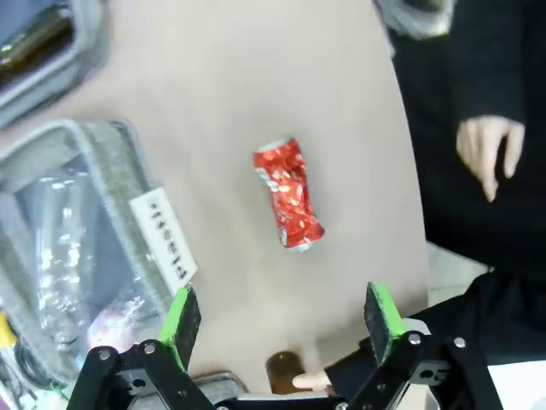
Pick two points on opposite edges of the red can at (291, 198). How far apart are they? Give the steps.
Real size ≈ 11.9 cm
Endpoints: (272, 143), (309, 246)
Apparent size = sqrt((309 - 272)^2 + (246 - 143)^2) = 109 px
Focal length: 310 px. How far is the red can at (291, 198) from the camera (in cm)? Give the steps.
Distance from the camera = focal length * real size / apparent size = 310 * 11.9 / 109 = 33.8 cm
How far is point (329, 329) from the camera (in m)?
0.429
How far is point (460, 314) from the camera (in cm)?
36.9
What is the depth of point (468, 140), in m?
0.320
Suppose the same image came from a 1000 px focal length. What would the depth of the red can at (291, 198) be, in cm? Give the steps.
Distance from the camera = focal length * real size / apparent size = 1000 * 11.9 / 109 = 109.2 cm
